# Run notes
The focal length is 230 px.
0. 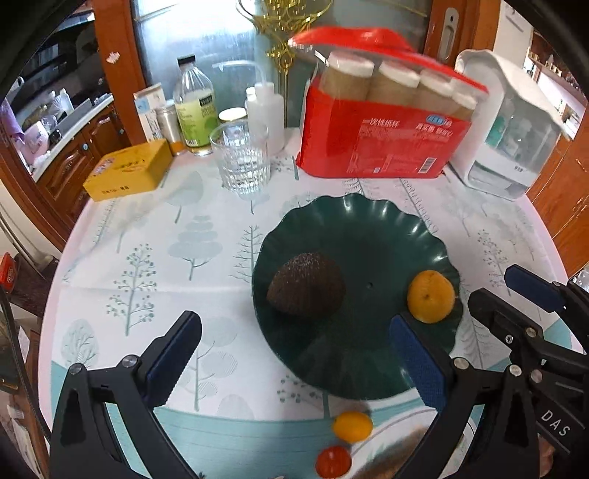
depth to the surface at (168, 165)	0.362 m
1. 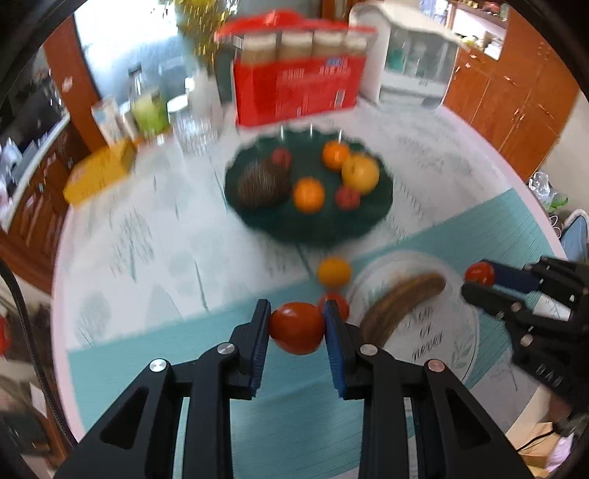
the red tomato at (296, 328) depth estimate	0.104 m
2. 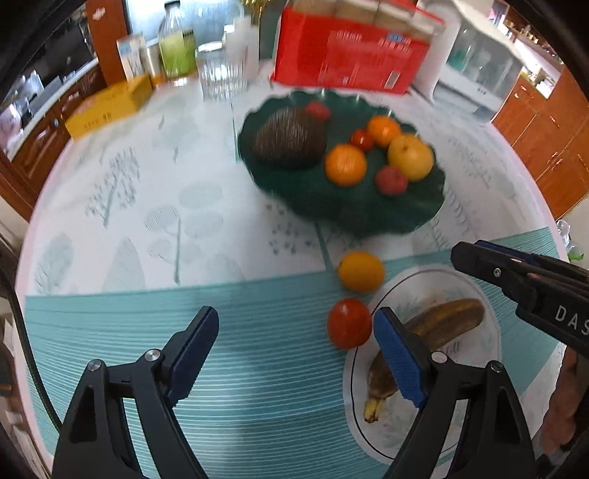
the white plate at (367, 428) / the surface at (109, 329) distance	0.236 m
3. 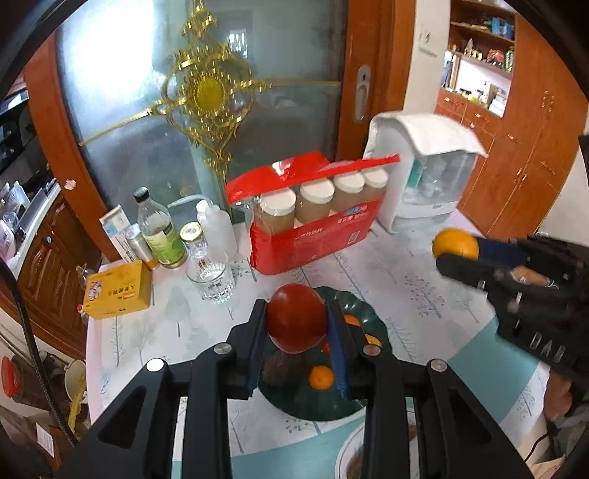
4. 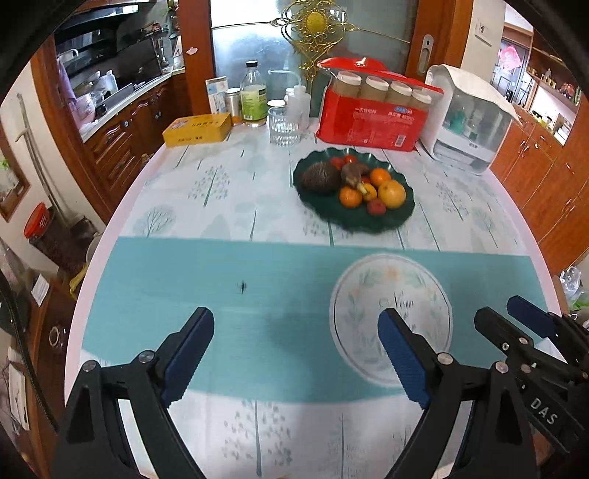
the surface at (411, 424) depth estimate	0.199 m
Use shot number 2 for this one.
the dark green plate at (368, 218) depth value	0.195 m
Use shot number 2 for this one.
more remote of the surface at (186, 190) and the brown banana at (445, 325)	the surface at (186, 190)
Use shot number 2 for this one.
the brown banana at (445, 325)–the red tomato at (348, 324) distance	0.081 m
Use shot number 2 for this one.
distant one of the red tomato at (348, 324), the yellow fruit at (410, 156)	the yellow fruit
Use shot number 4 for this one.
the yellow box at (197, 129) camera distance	0.494 m
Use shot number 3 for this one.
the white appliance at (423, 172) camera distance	0.466 m
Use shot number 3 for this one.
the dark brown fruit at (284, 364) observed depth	0.298 m
